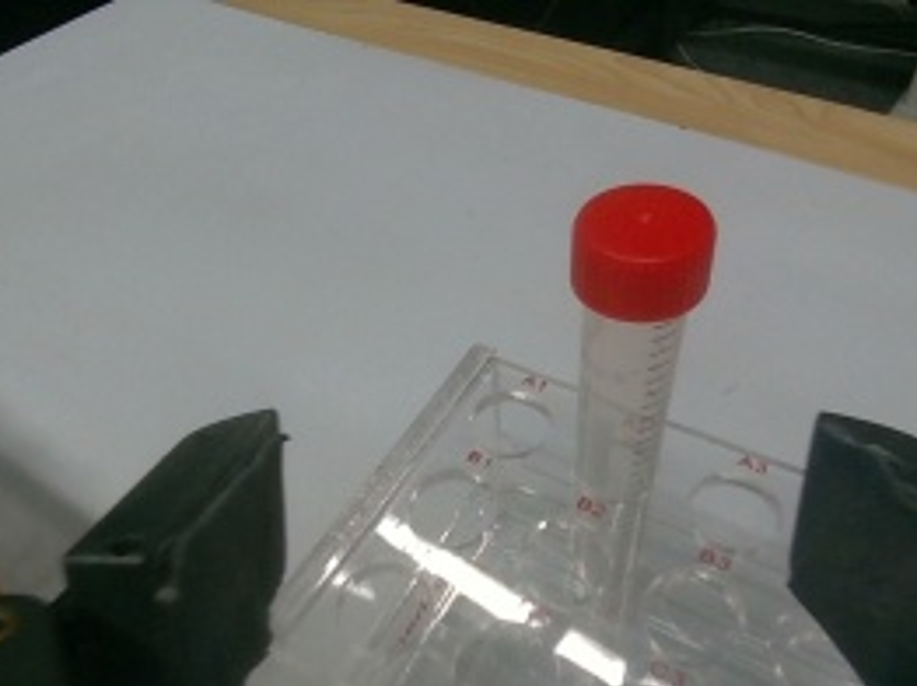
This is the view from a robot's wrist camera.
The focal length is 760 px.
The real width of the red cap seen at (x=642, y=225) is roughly 2.0 cm.
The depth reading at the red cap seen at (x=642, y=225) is 11.0 cm.
